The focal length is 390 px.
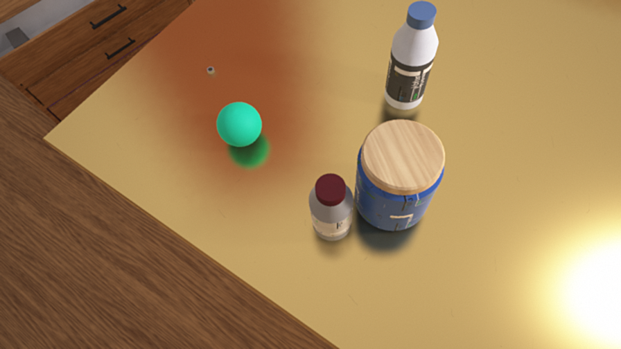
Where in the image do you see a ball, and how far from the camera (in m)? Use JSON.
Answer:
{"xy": [239, 124], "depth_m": 0.474}

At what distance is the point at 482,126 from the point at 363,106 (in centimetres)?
15.7

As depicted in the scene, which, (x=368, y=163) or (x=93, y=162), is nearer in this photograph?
(x=368, y=163)

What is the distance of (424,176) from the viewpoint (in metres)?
0.361

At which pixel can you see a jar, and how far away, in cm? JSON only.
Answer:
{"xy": [398, 174], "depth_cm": 36.5}

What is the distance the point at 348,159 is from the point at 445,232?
146 mm

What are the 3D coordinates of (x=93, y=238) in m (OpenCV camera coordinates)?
(-0.829, 0.245, 1.500)

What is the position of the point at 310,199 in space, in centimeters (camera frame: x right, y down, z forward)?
(0.0, 2.5, 40.2)

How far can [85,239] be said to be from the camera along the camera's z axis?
150.1cm

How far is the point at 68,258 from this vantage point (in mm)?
1468

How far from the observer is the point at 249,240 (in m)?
0.458

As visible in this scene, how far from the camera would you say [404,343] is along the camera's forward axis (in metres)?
0.397

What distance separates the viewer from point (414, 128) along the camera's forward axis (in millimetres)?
387

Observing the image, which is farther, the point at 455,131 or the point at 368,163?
the point at 455,131

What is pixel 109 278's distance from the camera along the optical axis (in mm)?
1424

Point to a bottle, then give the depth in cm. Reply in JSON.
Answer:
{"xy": [412, 57], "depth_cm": 44.5}

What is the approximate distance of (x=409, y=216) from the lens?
0.411 meters

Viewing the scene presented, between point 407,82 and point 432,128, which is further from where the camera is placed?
point 432,128

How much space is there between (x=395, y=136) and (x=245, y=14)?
38.8cm

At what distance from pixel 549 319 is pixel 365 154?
0.254 metres
